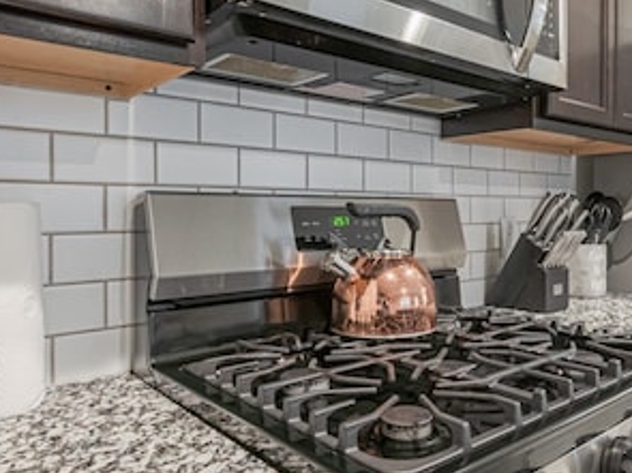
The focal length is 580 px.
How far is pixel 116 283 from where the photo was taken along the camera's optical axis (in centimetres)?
108

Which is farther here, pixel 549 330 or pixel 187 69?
pixel 549 330

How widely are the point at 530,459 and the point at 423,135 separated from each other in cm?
101

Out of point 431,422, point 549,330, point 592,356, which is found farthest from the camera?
point 549,330

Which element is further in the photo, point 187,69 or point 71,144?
point 71,144

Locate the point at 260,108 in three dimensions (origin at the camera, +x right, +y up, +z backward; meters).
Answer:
(-0.10, 0.26, -1.23)

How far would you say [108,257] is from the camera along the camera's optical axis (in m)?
1.07

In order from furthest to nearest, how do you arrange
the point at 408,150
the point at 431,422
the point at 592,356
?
the point at 408,150, the point at 592,356, the point at 431,422

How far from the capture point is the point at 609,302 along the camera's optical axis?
5.49ft

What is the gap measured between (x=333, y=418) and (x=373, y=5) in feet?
2.01

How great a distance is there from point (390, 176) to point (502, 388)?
740mm

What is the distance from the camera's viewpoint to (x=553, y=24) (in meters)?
1.19

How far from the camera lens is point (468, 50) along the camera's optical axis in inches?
40.0

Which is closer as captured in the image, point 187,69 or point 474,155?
point 187,69

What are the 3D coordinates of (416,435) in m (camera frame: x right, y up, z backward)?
(0.12, -0.22, -0.65)

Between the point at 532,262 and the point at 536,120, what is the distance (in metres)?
0.41

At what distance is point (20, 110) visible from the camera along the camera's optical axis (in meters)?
1.00

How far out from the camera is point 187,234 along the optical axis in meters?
1.08

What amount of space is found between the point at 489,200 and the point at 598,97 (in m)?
0.43

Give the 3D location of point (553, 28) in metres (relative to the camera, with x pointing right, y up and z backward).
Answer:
(0.52, 0.45, -1.19)

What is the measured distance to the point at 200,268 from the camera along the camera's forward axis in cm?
108

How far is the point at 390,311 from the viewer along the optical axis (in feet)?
3.65

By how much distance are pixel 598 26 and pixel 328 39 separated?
93 centimetres
